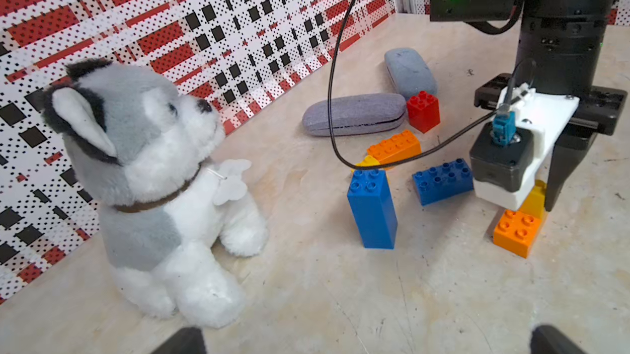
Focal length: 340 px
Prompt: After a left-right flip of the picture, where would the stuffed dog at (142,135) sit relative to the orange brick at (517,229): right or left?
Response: right

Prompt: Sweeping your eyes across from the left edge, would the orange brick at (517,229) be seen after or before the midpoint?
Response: after

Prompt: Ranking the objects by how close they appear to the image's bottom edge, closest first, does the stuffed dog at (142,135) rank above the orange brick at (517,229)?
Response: no

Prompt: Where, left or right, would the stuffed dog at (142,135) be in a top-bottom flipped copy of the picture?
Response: left

